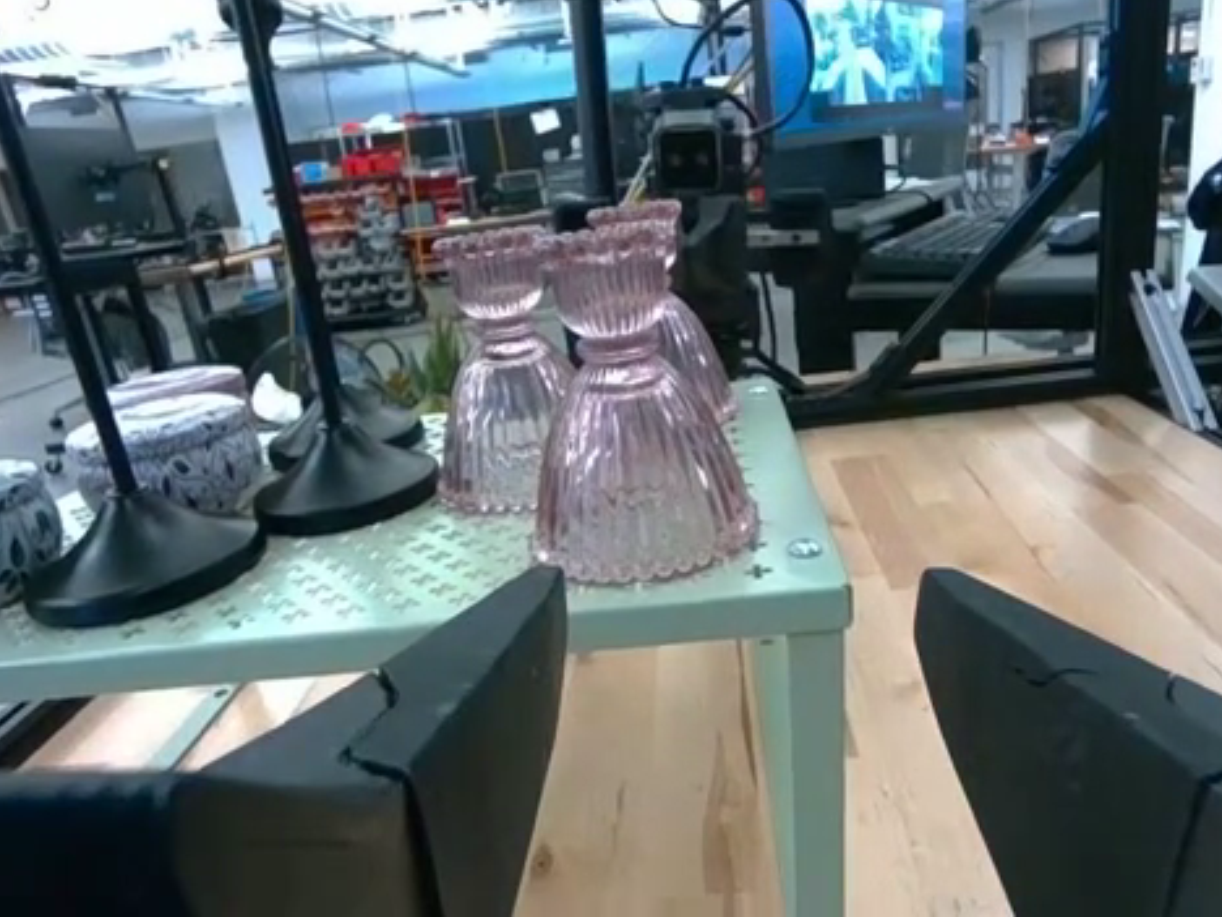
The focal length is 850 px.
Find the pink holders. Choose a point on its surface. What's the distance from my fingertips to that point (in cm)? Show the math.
Where the fingertips would meet: at (747, 604), depth ≈ 11.0 cm
Pink holders: at (641, 421), depth ≈ 24.8 cm
Forward = object depth - fingertip depth = 24.8 - 11.0 = 13.8 cm
Right of the fingertips ≈ -1.8 cm
Down from the fingertips ≈ -2.9 cm
Straight-line distance = √(forward² + right² + down²) = √(13.8² + (-1.8)² + (-2.9)²) = 14.2 cm
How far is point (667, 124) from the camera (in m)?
0.50
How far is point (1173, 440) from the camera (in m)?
0.55
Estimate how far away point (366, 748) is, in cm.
6.1
